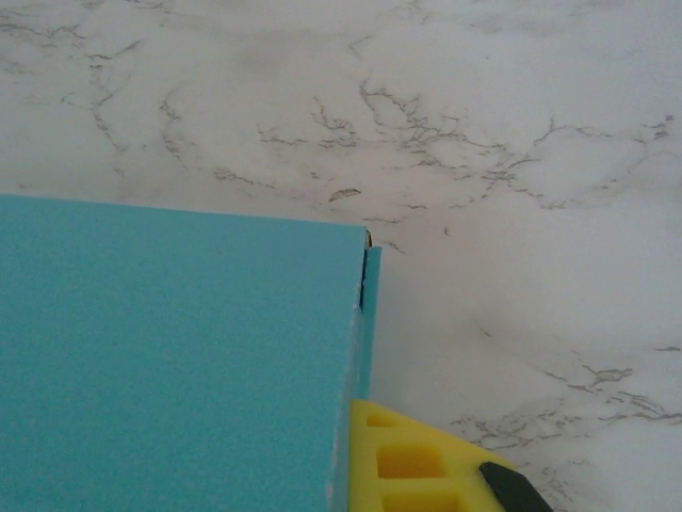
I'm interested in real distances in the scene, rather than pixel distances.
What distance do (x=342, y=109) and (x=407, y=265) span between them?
86mm

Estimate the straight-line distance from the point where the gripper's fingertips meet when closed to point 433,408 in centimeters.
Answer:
7.9

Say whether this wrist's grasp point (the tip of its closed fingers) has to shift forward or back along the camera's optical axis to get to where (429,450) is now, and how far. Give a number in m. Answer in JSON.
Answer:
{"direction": "back", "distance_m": 0.023}

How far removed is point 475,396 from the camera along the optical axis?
0.16 metres

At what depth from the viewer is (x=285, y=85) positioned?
213 millimetres

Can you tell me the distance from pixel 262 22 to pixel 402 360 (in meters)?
0.19

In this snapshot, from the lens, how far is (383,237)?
0.604 feet

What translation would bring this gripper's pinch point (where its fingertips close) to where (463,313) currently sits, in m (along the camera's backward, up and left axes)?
(-0.079, 0.014, -0.050)

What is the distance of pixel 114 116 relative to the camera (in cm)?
21.3

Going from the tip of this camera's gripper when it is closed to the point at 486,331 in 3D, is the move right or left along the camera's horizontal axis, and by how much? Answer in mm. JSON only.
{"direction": "right", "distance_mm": 58}

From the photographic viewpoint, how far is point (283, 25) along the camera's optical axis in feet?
0.74

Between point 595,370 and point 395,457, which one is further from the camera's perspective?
point 595,370

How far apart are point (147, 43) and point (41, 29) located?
65 mm

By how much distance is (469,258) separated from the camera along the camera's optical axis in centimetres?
17.9

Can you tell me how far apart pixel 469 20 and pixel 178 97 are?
15.8 cm

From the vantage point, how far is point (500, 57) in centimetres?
21.2

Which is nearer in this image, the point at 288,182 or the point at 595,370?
the point at 595,370

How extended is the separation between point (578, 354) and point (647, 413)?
0.101 feet

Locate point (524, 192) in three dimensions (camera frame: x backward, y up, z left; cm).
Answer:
(-18.7, 3.0, -8.3)

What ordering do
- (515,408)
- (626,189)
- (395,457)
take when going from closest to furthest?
(395,457) < (515,408) < (626,189)

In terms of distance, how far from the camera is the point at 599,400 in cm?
15.9

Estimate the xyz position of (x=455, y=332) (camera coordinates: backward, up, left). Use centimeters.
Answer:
(-17.0, -2.9, -4.6)

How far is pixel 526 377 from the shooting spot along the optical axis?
163 mm

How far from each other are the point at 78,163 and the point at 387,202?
0.501ft

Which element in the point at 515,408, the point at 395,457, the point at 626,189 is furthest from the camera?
the point at 626,189

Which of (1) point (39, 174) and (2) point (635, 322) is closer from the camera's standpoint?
(2) point (635, 322)

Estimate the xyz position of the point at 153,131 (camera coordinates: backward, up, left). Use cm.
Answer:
(-20.8, 6.4, 9.3)
